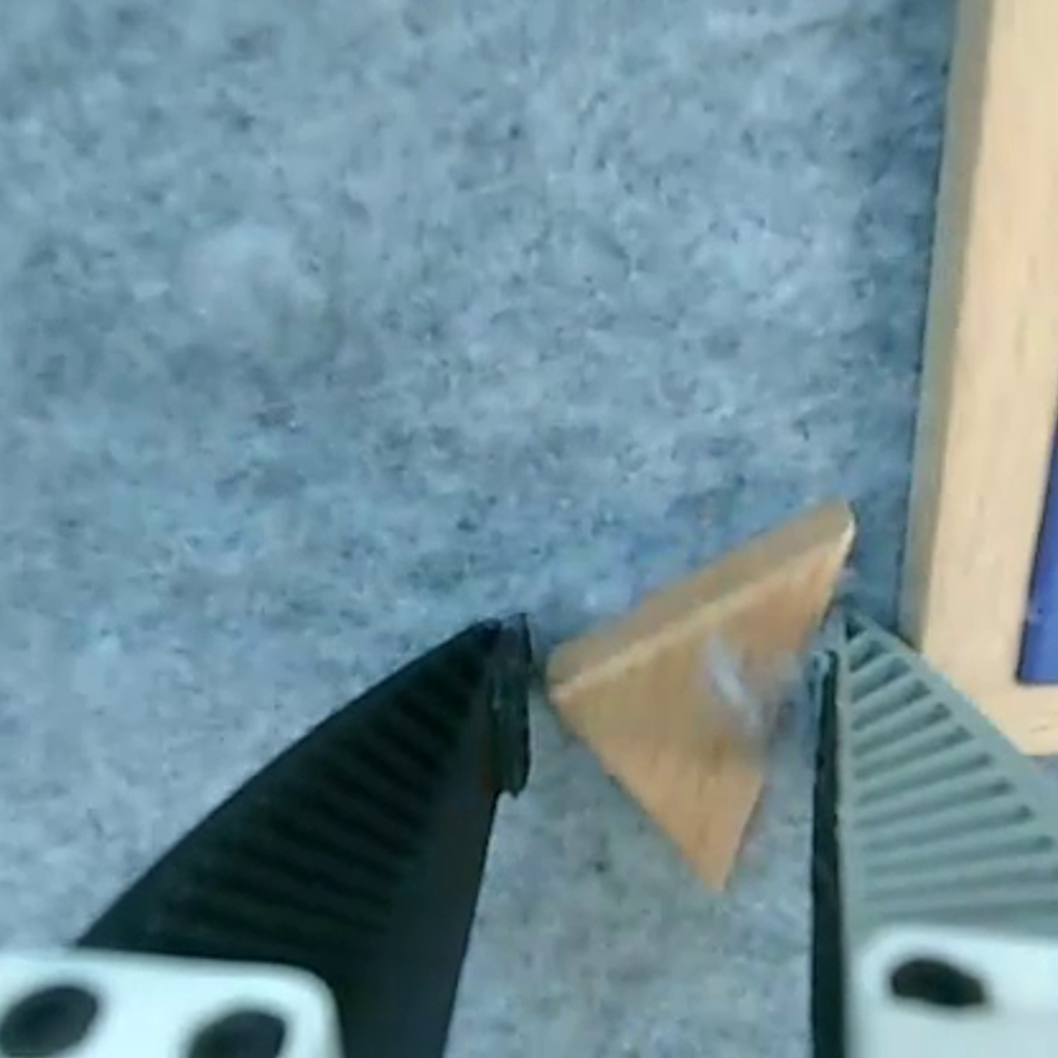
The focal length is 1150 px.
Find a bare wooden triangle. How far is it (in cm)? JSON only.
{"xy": [690, 693], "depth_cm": 11.9}
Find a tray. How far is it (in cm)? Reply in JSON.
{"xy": [1021, 222], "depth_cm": 9.2}
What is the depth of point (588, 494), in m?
0.112
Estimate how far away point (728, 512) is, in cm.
11.3
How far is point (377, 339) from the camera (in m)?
0.104
